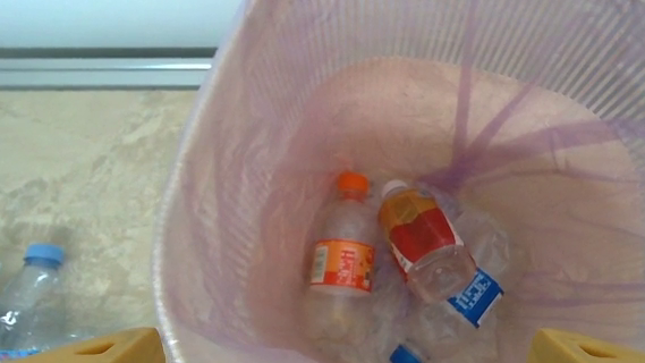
Question: Relative to the red-labelled bottle seen at [424, 242], is the camera's pointing error a leftward one?
A. yes B. no
Answer: A.

Question: If the arm reached for the image centre instead of the red-labelled bottle seen at [424, 242], which way would it need to shift to reach the red-labelled bottle seen at [424, 242], left or right?
A. left B. right
Answer: B.

